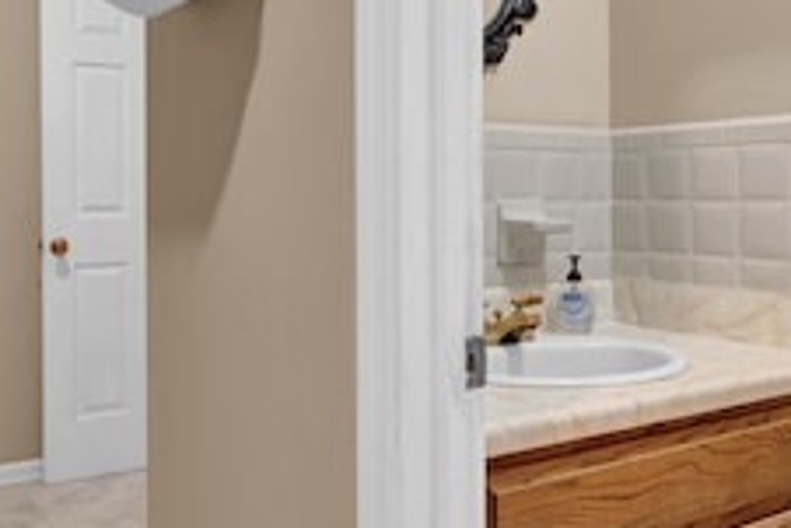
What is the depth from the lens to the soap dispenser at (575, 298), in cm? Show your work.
Edges: (573, 253), (573, 333)
Real span parallel to the image plane ≈ 17.6 cm
Span in the image = 333 − 253 = 80 px
Focal length ≈ 910 px
Depth = focal length × real span / span in the image = 910 × 17.6 / 80 = 200.2 cm
